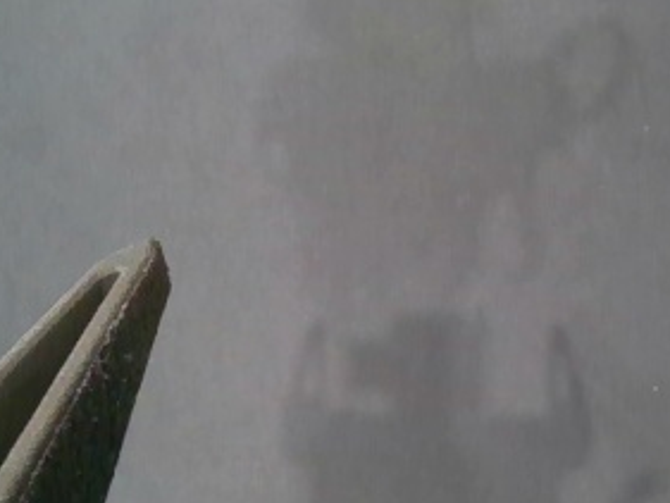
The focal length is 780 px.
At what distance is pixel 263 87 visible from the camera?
358mm

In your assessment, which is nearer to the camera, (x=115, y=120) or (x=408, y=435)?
(x=408, y=435)

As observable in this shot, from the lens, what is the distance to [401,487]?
34.1cm

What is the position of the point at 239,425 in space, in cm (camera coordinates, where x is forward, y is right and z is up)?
(35.1, -4.2, -7.9)

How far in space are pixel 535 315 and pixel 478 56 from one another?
11.9cm

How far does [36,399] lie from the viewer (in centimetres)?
9.5

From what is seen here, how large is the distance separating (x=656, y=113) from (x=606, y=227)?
5.6 cm

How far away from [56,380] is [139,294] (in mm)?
23

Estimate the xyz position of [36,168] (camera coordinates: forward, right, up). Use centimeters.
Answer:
(36.7, -13.5, 3.7)

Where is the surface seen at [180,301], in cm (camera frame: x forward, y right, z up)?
(35.7, -6.9, -2.3)

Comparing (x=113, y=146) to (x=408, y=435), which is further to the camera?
(x=113, y=146)

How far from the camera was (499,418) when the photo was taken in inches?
13.28

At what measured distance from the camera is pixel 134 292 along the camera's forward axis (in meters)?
0.112

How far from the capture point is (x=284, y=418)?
0.349 m

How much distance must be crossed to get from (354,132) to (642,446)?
191mm

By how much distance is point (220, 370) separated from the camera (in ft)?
1.159

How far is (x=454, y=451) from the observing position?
339 millimetres

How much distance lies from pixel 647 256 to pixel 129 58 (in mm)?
250

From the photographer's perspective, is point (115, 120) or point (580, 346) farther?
point (115, 120)

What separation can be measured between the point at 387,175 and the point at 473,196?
0.040 metres

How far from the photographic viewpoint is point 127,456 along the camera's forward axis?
356 millimetres
